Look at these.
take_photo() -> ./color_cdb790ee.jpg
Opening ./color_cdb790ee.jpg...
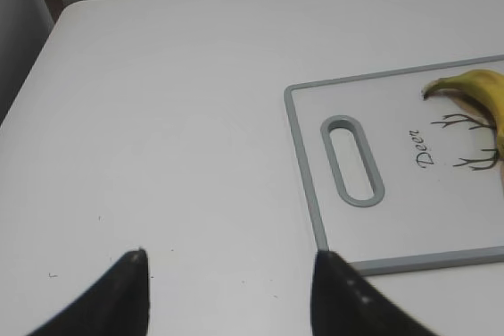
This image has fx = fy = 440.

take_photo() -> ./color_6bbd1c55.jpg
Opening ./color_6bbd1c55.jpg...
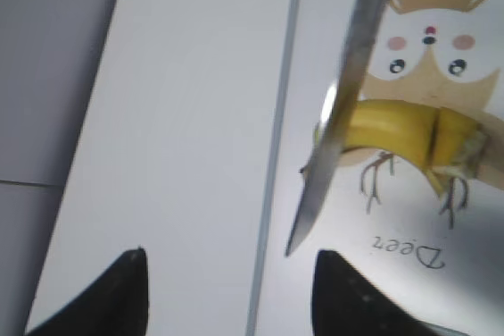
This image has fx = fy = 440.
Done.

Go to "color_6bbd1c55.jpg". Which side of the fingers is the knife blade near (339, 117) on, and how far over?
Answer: 0.081 m to the right
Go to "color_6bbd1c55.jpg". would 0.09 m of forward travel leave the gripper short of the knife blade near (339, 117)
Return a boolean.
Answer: True
